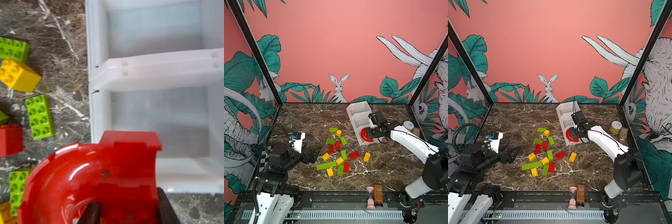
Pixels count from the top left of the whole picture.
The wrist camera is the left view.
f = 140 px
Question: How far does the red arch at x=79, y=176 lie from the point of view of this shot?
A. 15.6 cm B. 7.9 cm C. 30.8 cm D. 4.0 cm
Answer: B

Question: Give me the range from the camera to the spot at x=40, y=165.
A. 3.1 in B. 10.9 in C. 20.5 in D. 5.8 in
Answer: A

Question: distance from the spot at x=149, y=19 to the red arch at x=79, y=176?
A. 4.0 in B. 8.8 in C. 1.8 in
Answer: B

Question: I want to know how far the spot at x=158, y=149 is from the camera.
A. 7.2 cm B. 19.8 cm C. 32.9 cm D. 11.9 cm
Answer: A

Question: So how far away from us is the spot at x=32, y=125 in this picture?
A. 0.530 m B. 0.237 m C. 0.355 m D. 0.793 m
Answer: B

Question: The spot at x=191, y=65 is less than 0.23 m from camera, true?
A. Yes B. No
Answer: A

